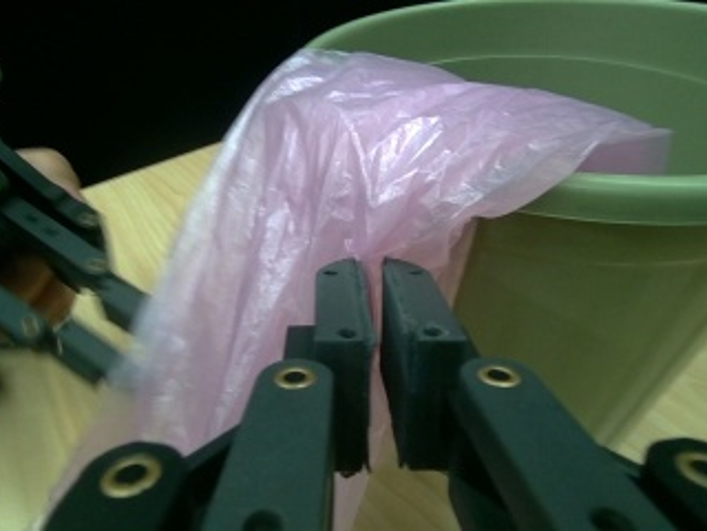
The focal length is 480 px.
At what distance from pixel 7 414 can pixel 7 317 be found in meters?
0.193

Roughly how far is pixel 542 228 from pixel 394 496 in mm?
186

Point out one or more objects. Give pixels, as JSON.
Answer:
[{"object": "bag", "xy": [350, 167]}]

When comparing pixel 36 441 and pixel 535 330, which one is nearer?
pixel 535 330

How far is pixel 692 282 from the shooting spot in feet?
0.484

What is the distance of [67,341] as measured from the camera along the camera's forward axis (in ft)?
0.518

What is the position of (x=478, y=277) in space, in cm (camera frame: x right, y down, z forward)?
(4.2, 0.4, 16.3)

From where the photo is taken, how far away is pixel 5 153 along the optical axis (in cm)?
19.0

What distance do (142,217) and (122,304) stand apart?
1.066 feet

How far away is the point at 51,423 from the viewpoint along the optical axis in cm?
29.4

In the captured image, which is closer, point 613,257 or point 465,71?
point 613,257

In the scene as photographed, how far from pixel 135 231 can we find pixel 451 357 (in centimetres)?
44.7

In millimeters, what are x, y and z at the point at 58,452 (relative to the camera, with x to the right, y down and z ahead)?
(-177, 112, 278)

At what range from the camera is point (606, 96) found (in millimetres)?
274

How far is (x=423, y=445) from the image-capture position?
0.080 meters

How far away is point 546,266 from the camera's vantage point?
5.88 inches

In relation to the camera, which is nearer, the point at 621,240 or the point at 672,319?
the point at 621,240

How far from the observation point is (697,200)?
0.394 feet
